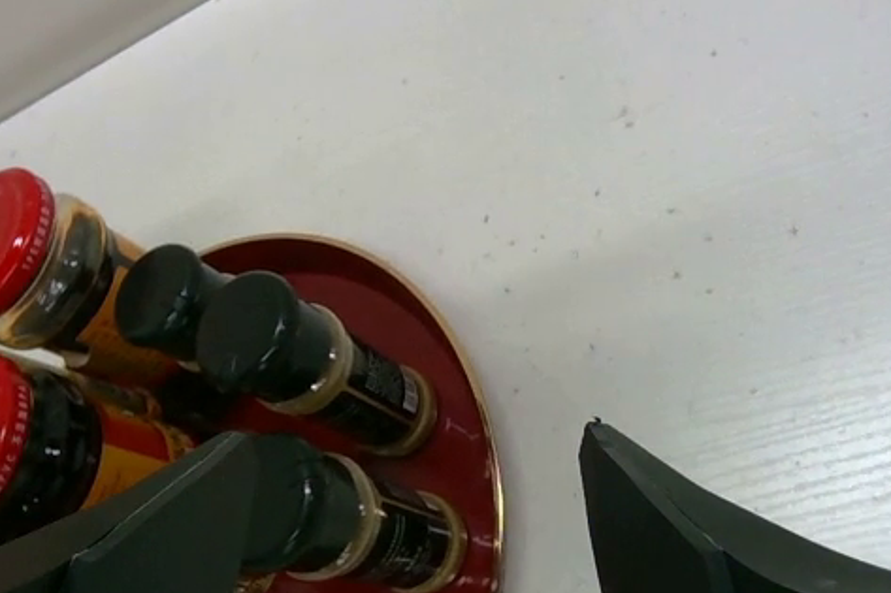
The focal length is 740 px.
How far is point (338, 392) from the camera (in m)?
0.261
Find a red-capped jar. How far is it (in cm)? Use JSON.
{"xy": [29, 266], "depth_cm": 26.6}
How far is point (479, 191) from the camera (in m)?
0.354
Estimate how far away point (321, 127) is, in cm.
42.4
